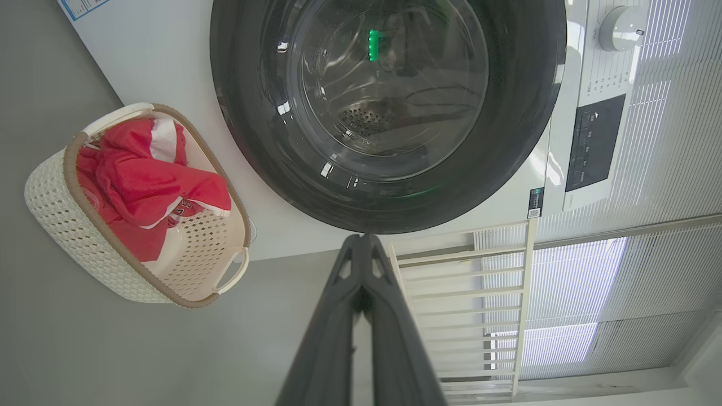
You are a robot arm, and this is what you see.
I'm trying to tell which is farther from the camera, the spot at [247, 322] or the spot at [64, 340].
spot at [247, 322]
Between the spot at [340, 189] and the spot at [459, 210], how far is it, in metres?
0.208
How far is it from the spot at [171, 74] over to the spot at [247, 322], in metres?
0.604
